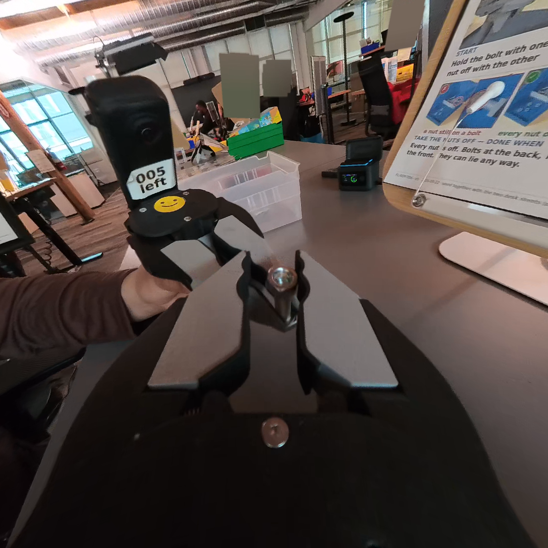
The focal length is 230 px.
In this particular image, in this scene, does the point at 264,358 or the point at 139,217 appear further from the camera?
the point at 264,358

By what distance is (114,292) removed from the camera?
0.276 m

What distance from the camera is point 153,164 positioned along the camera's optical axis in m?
0.180

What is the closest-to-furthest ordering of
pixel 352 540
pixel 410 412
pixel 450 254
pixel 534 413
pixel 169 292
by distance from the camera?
pixel 352 540 → pixel 410 412 → pixel 534 413 → pixel 169 292 → pixel 450 254

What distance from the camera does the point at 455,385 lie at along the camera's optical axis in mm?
170

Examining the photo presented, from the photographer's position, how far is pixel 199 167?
49.43 inches

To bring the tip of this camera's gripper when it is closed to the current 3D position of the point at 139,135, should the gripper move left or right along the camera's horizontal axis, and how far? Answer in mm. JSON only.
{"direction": "left", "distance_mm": 91}

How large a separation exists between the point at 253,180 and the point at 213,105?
3.804 m

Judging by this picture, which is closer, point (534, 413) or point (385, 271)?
point (534, 413)

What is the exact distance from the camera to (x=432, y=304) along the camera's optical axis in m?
0.230

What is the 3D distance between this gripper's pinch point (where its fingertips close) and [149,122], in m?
0.120

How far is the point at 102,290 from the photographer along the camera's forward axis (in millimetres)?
280

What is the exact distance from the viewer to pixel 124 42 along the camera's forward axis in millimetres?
1187

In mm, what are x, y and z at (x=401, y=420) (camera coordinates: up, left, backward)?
(-36, -31, -56)

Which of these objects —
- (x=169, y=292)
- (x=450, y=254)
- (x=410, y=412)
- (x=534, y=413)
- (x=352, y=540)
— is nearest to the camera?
(x=352, y=540)

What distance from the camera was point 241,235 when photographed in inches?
6.98

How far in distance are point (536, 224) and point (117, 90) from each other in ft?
0.924

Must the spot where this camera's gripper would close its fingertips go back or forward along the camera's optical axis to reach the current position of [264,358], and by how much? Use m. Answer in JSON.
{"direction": "forward", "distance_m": 0.076}

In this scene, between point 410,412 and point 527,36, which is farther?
point 527,36

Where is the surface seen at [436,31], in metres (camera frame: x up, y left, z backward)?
(0.599, -0.401, -0.568)

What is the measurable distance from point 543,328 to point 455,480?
230mm

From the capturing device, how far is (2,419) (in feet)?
1.248

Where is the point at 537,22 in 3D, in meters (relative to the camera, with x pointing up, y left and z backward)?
(0.175, -0.183, -0.160)

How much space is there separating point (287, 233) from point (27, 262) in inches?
164.05

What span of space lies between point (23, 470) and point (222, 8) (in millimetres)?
7559

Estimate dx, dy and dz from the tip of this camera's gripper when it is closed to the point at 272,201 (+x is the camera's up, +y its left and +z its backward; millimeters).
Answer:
(116, 2, -255)

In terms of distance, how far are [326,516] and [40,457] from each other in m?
0.443
